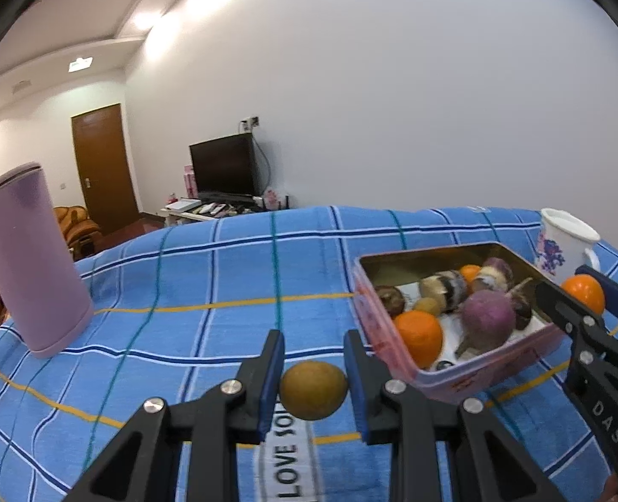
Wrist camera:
Euclidean distance the spot at pixel column 434, row 257 to the spot at pixel column 377, row 424 (centimetres): 24
camera-to-spot at pixel column 434, row 257 distance (centimetres): 27
depth offset the spot at pixel column 432, row 190 relative to the spot at pixel column 180, row 437 (centimetres): 109
nearer the camera, the spot at pixel column 377, row 424 or the spot at pixel column 133, row 261: spot at pixel column 377, row 424
more remote of the spot at pixel column 350, row 401 and the spot at pixel column 445, row 182: spot at pixel column 445, row 182
measured distance the spot at pixel column 445, row 182 to the spot at pixel column 350, row 401 (centimetres): 121
